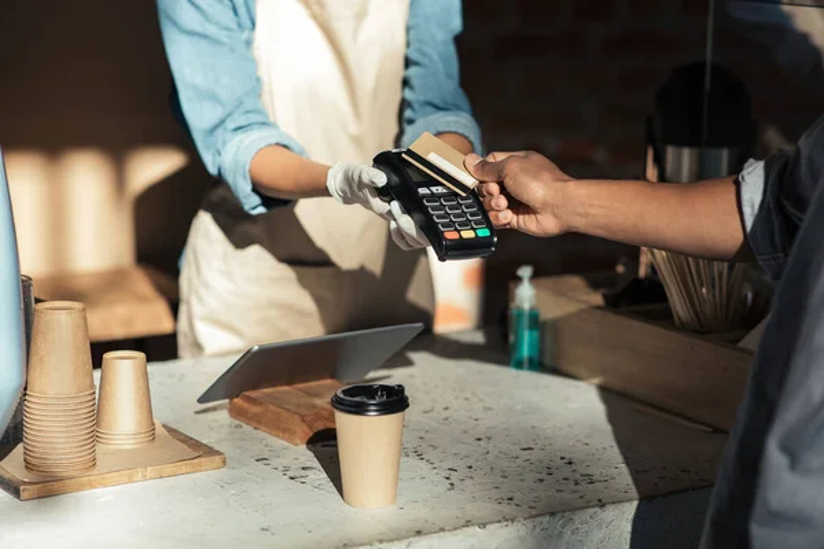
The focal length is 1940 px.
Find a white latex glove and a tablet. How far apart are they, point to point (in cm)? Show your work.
White latex glove: pixel (368, 198), depth ≈ 248.3 cm
Tablet: pixel (311, 361), depth ≈ 254.6 cm
Difference in the image plane ≈ 22.6 cm
Depth difference = 254.6 - 248.3 = 6.3 cm
Total distance = sqrt(difference in the image plane^2 + depth difference^2) = sqrt(22.6^2 + 6.3^2) = 23.5 cm
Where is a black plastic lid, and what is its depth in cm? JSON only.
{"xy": [371, 400], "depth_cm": 214.8}
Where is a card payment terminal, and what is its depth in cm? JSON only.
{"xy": [437, 209], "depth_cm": 230.1}
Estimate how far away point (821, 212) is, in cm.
194.7
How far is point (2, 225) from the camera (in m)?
2.125
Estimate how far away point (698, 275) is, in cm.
261.8
